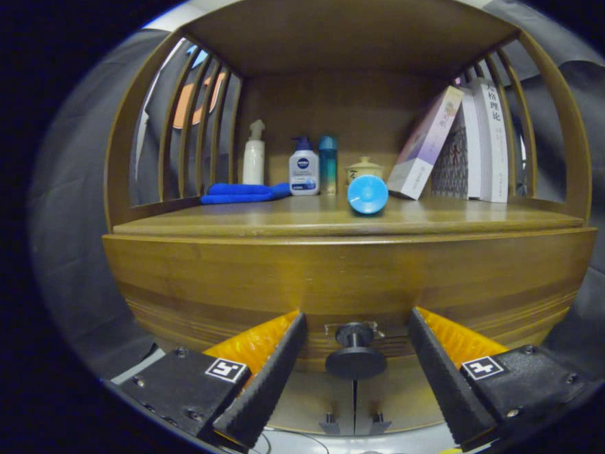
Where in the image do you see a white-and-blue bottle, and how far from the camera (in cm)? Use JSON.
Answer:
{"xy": [304, 169], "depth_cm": 42.6}

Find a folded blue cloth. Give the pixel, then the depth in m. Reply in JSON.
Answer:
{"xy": [241, 193], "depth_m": 0.357}

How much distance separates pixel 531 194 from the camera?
0.17 m

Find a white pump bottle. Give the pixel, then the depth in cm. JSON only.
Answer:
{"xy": [253, 157], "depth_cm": 43.6}

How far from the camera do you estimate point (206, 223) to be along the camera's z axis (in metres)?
0.16

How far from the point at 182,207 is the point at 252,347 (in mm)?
293

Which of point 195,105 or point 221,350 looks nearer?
point 221,350

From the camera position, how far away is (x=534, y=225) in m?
0.10

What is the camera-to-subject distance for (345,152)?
17.51 inches

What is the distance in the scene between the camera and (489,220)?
0.376 ft

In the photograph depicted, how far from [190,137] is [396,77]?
18.70 inches

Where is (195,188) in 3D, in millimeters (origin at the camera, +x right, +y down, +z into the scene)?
(-197, -75, 356)

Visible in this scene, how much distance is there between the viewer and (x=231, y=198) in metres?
0.35

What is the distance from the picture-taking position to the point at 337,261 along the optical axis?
13.0 centimetres

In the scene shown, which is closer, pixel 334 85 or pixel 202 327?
pixel 202 327

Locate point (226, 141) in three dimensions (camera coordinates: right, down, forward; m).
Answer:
(-0.185, -0.217, 0.447)

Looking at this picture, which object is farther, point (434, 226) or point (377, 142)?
point (377, 142)

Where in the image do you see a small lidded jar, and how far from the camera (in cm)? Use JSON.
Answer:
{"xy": [363, 169], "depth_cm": 37.2}

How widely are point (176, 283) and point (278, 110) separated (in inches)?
18.18

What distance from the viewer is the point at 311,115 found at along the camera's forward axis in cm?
43.8

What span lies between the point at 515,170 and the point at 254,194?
419 millimetres

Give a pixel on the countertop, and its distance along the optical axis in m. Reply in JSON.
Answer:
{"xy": [324, 220], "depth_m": 0.147}
